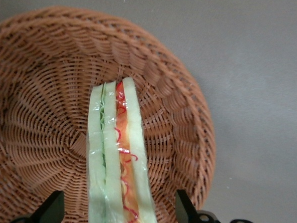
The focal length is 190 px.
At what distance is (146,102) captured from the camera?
22.5 centimetres

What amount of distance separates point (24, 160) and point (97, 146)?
145 millimetres

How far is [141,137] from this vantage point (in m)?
0.171

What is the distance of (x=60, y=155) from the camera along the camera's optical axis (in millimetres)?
244

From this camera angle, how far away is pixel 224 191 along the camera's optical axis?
0.264 m

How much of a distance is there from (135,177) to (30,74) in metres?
0.174

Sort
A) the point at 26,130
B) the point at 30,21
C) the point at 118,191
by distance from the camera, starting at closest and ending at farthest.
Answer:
the point at 118,191, the point at 30,21, the point at 26,130

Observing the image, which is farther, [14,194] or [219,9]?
[14,194]

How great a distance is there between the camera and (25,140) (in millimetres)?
243

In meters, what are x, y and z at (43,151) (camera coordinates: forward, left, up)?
(0.244, 0.133, -0.050)

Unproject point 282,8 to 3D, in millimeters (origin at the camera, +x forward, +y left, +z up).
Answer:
(216, -146, 113)

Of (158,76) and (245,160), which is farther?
(245,160)

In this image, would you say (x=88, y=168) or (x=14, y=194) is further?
(x=14, y=194)

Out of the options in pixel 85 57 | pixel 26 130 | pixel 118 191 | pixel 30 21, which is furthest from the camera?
pixel 26 130

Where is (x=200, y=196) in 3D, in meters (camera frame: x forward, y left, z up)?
(0.205, -0.055, -0.091)

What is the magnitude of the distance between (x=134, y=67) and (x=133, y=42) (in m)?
0.040

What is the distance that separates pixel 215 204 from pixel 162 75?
0.657 feet

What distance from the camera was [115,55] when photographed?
0.679ft

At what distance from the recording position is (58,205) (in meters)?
0.131

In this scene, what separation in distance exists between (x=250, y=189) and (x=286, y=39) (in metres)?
0.193

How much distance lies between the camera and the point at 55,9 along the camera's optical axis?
0.561 feet

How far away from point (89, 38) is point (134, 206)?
0.518ft

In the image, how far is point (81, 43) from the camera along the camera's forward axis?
0.199 m
